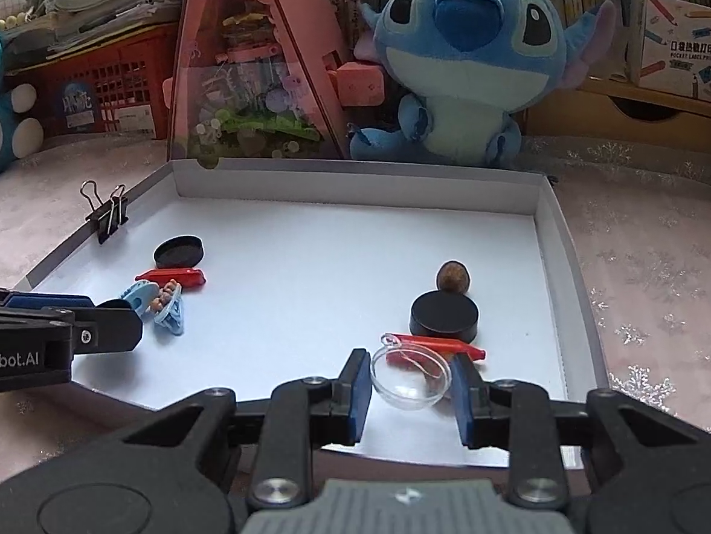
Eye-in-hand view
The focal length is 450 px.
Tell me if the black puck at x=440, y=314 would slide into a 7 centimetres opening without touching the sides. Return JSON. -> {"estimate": true}
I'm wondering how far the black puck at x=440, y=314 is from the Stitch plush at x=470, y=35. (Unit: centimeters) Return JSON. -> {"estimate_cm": 19.1}
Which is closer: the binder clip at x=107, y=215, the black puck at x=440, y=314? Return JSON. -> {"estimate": "black puck"}
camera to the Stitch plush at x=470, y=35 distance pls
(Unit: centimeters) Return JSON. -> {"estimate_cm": 28.2}
